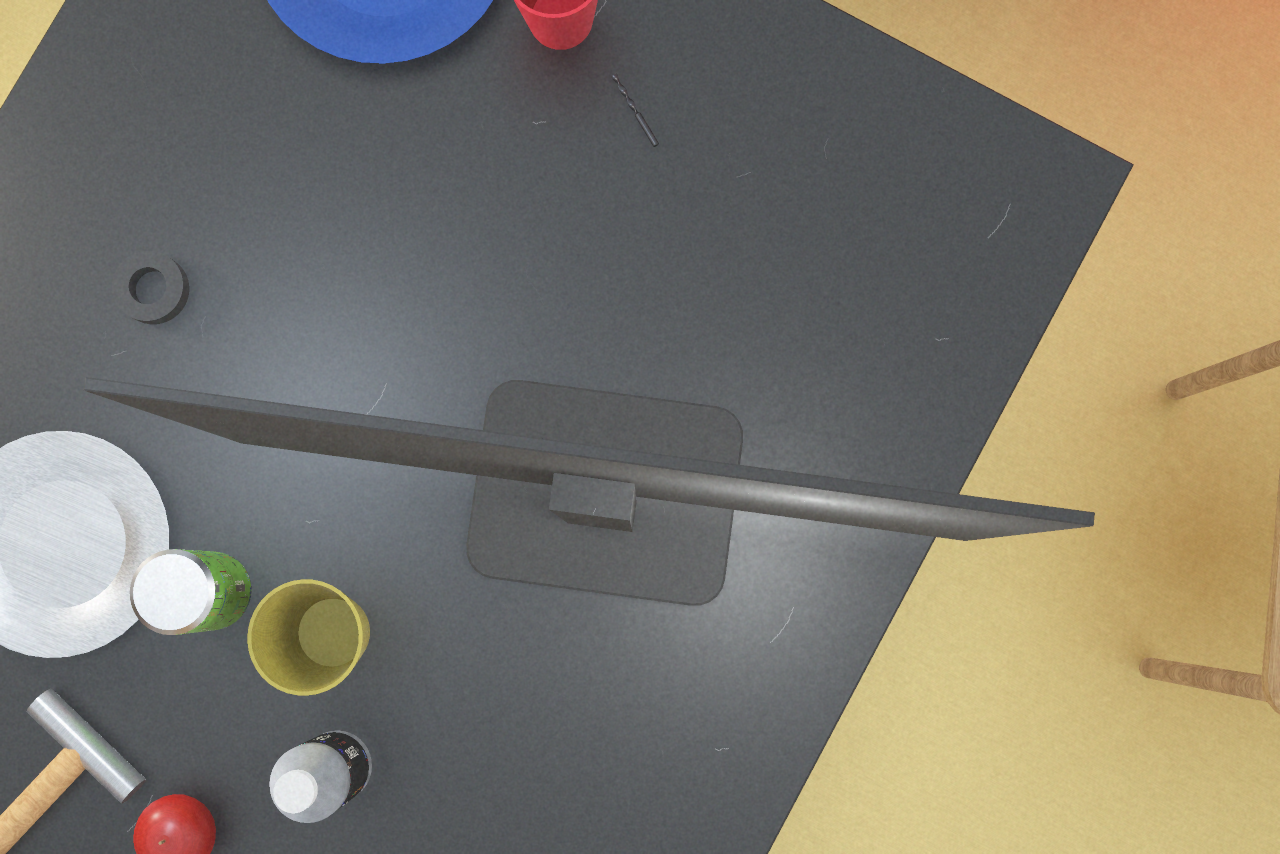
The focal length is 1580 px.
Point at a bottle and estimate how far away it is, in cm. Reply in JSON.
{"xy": [320, 776], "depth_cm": 118.6}
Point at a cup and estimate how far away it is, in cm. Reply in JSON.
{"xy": [307, 637], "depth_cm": 133.0}
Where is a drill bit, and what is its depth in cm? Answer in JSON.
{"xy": [637, 113], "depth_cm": 137.0}
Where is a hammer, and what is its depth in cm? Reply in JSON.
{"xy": [66, 767], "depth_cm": 129.9}
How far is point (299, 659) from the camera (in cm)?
130.7
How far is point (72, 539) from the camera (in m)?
1.338
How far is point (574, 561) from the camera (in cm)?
132.9
